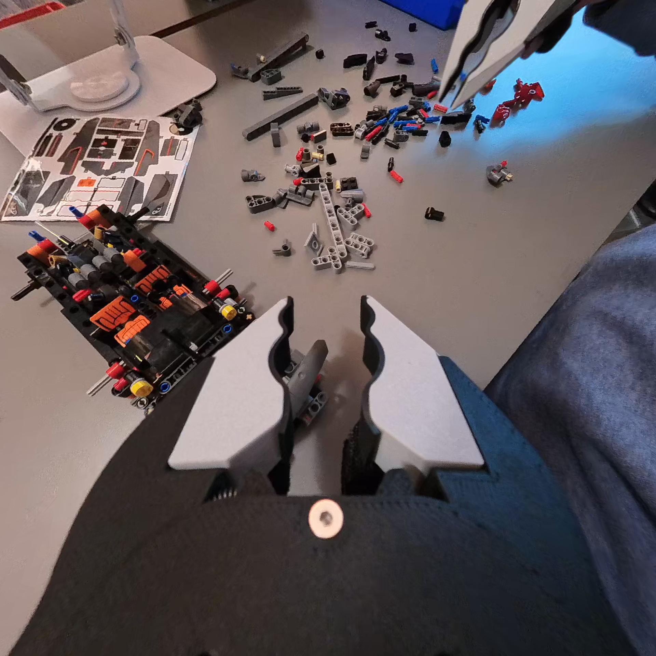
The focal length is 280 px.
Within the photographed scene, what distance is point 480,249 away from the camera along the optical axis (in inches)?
9.53

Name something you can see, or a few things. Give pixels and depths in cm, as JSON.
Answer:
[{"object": "pins", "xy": [401, 120], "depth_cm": 30.2}, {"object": "small dark grey lego sub-assembly", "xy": [307, 376], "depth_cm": 16.6}, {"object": "sticker sheet", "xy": [99, 166], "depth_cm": 27.7}, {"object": "blue bin", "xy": [426, 10], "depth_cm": 38.5}]

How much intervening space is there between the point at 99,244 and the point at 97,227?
1.3cm

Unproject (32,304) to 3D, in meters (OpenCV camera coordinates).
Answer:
(-0.235, -0.019, 0.220)

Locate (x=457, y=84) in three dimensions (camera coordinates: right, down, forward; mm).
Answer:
(157, -295, 333)

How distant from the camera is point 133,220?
9.33 inches

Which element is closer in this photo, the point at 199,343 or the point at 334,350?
the point at 199,343

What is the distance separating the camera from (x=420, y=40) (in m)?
0.377

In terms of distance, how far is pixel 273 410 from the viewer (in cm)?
7.4

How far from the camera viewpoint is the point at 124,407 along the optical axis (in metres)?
0.190

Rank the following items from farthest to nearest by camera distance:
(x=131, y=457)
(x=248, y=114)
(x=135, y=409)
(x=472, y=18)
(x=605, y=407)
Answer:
(x=248, y=114)
(x=472, y=18)
(x=135, y=409)
(x=605, y=407)
(x=131, y=457)

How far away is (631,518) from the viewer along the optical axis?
0.116 metres

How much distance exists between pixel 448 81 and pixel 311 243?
0.216 m

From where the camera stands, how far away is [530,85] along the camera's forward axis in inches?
12.79

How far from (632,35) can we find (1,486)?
2.206 feet

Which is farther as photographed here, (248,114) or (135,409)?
(248,114)

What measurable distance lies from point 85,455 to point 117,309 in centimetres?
9.6

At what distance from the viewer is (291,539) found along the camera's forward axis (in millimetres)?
47
